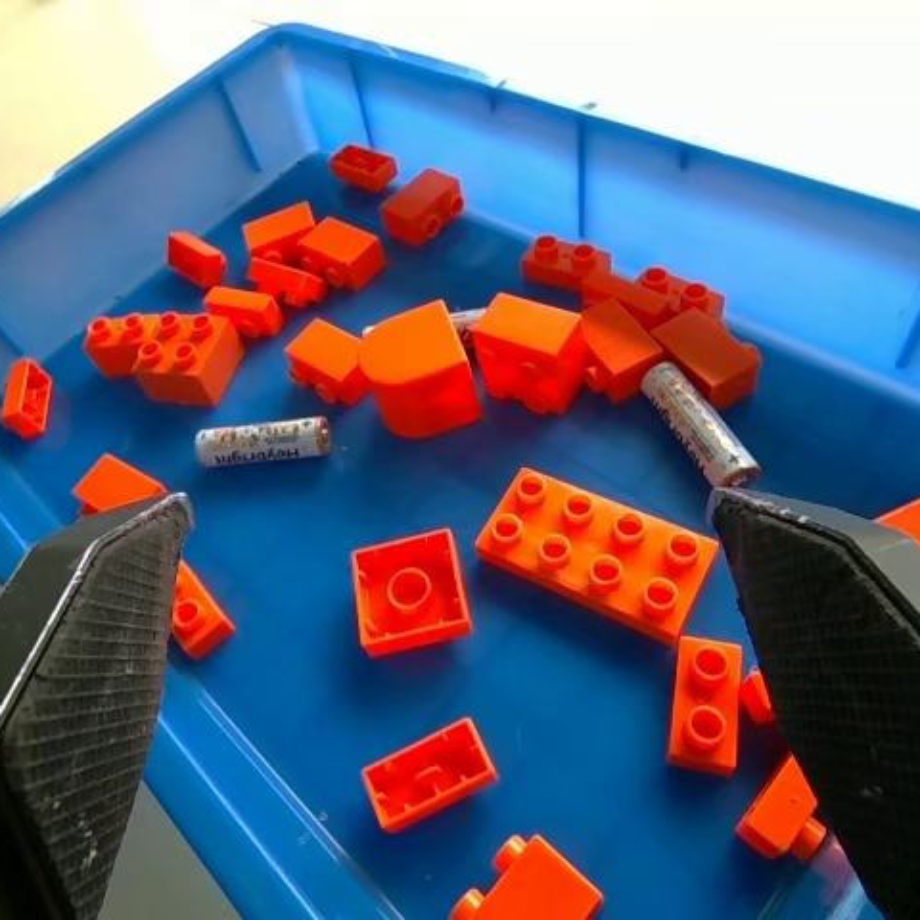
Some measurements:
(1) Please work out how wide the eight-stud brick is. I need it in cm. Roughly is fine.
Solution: 3cm
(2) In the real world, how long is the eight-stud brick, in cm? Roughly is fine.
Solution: 6cm
